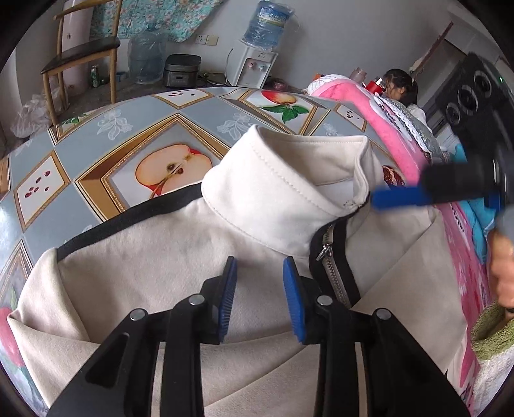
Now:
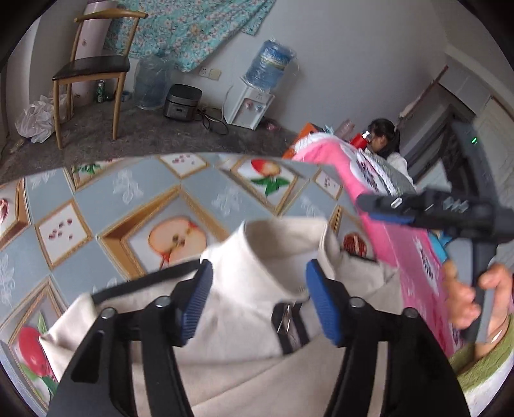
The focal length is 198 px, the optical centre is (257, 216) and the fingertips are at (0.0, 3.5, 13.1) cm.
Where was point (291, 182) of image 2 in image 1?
[310, 111]
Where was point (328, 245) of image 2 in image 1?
[370, 165]
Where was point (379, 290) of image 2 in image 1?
[426, 230]
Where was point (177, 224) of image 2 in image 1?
[173, 151]
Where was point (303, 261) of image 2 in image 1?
[335, 190]
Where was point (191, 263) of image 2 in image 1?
[189, 189]
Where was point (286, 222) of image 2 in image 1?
[313, 139]
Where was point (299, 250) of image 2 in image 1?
[330, 176]
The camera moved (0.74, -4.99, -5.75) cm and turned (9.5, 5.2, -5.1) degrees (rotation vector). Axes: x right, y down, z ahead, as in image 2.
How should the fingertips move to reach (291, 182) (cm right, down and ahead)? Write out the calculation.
Same point in image 1: (310, 111)
Lens distortion: too large to triangulate
Estimated depth ≈ 36.2 cm
Right of the camera ≈ 6.4 cm
Down from the camera ≈ -6.2 cm
From the fingertips = (right, down, depth) - fingertips = (6.4, -6.2, 36.2) - (0.0, 3.5, 13.1) = (6.4, -9.7, 23.1) cm
Between the fingers? no
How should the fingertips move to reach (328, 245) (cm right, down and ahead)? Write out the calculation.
Same point in image 1: (370, 165)
Lens distortion: too large to triangulate
Estimated depth ≈ 24.5 cm
Right of the camera ≈ 9.4 cm
Down from the camera ≈ 3.9 cm
From the fingertips = (right, down, depth) - fingertips = (9.4, 3.9, 24.5) - (0.0, 3.5, 13.1) = (9.4, 0.4, 11.4) cm
Between the fingers? no
